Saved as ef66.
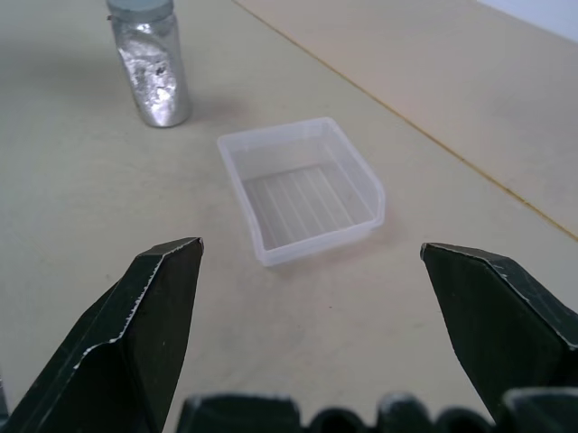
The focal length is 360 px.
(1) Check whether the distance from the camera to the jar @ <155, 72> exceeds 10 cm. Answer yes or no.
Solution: yes
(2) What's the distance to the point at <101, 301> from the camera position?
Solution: 6.5 cm
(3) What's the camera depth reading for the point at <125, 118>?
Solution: 35.4 cm
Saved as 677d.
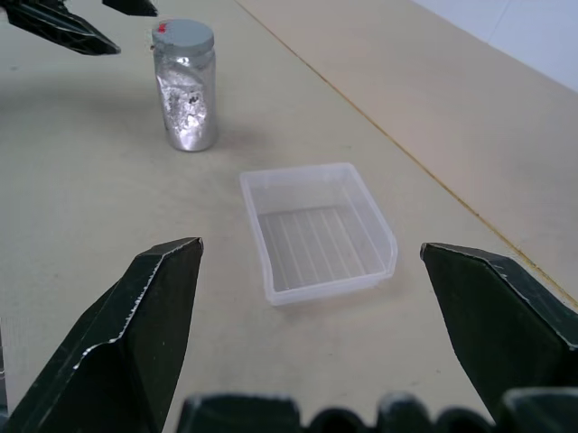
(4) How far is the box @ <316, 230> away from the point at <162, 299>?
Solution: 24.5 cm
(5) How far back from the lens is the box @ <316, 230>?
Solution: 31.1 cm
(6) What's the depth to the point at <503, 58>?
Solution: 63.0 cm
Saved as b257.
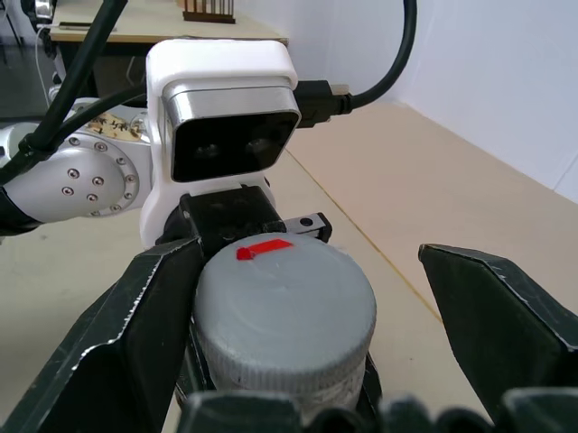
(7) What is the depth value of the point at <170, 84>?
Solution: 10.2 cm
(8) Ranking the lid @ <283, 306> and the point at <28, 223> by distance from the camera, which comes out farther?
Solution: the point at <28, 223>
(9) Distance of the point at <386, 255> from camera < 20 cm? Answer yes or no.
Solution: no
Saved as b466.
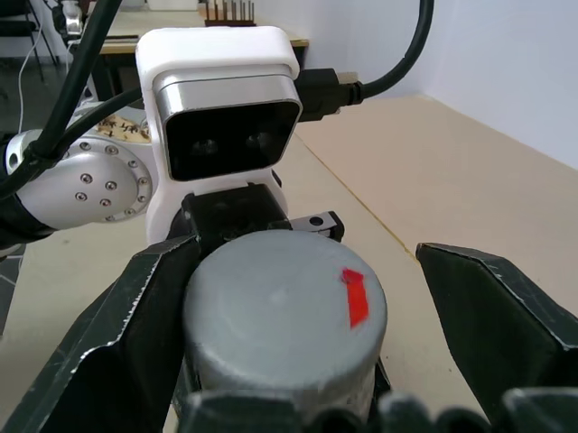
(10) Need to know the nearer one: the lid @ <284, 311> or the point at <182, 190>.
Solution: the lid @ <284, 311>
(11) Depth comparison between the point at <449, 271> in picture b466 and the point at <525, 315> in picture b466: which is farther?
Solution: the point at <449, 271> in picture b466
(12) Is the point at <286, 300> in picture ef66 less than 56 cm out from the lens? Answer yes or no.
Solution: yes
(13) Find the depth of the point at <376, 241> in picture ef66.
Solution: 27.4 cm
